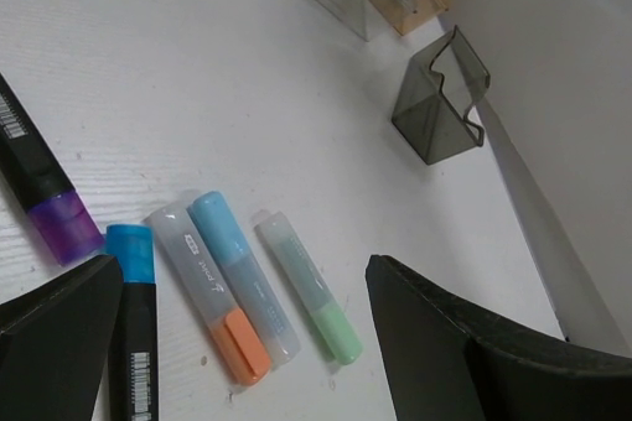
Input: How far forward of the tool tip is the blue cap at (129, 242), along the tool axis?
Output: 7cm
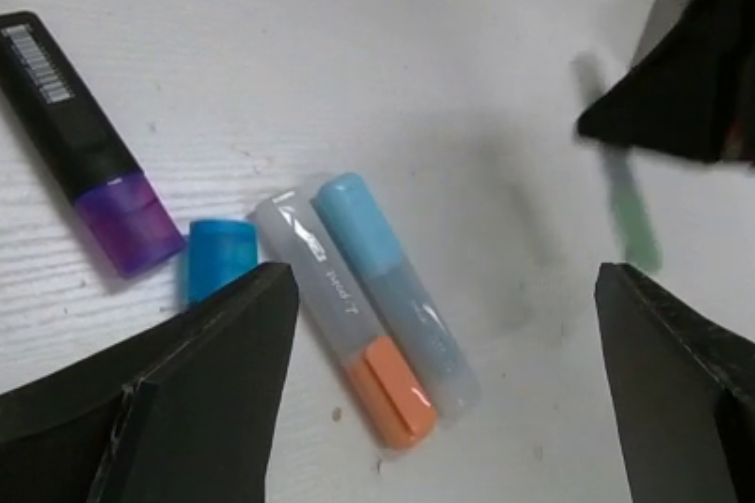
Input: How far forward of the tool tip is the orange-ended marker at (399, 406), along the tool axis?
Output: 4cm
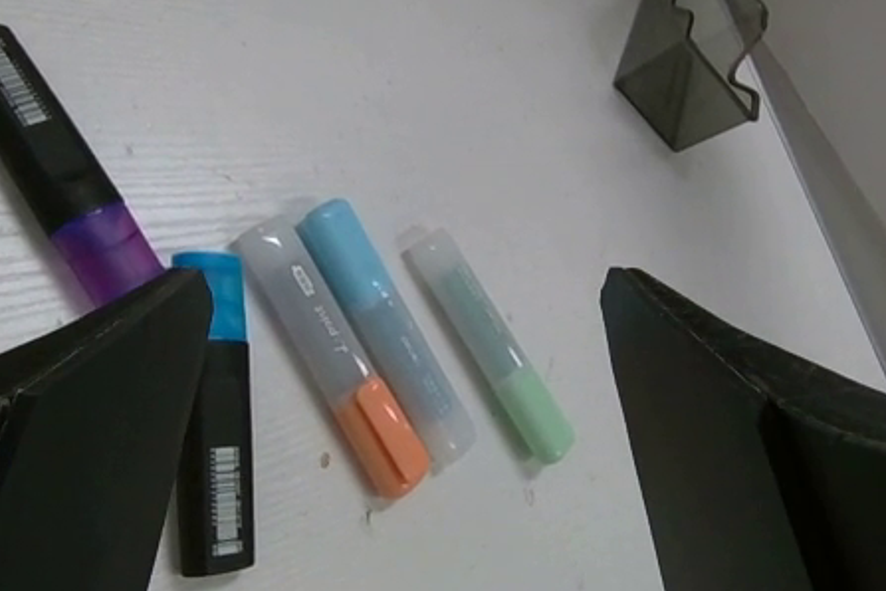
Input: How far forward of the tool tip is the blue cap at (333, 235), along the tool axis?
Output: 10cm
